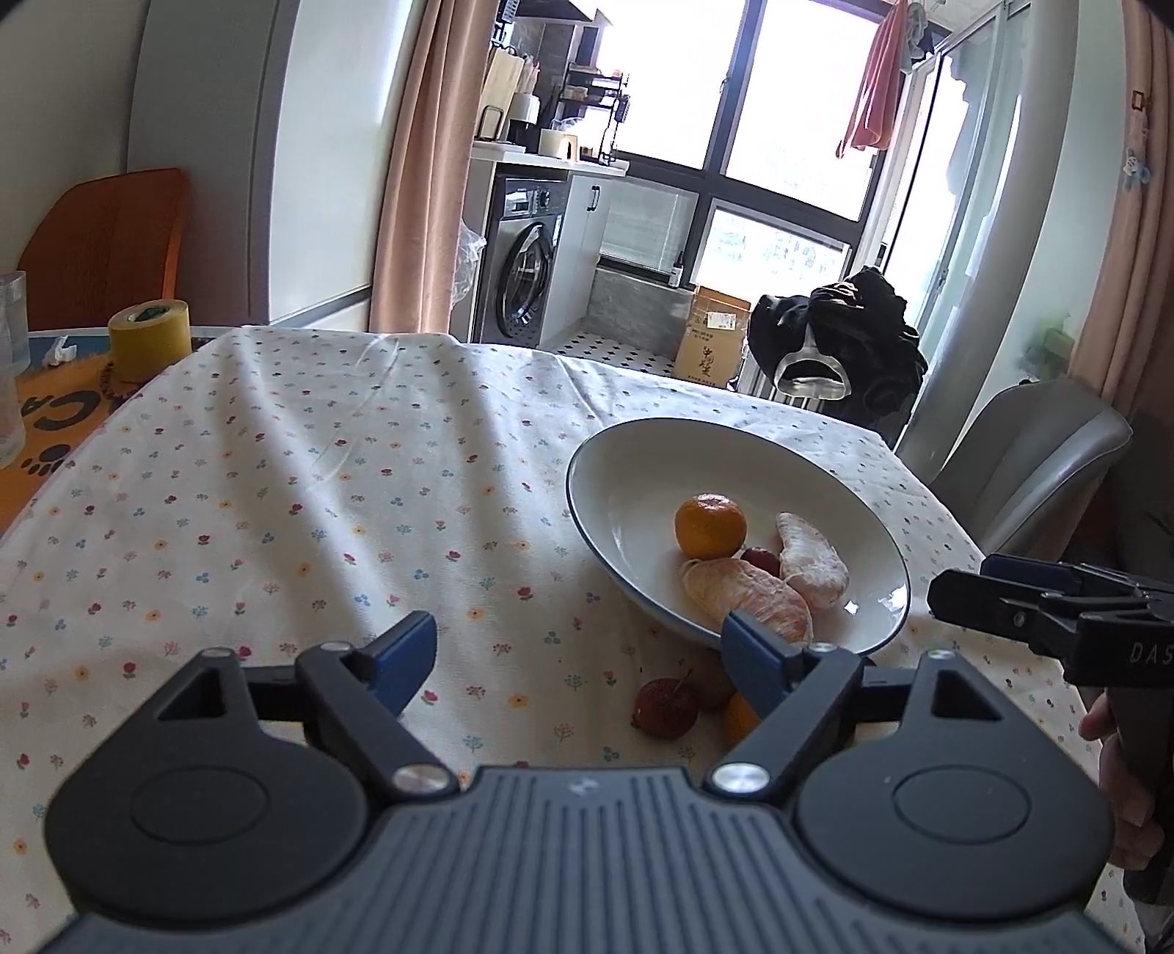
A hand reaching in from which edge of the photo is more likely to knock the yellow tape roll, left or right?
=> left
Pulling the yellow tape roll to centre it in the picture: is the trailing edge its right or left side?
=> left
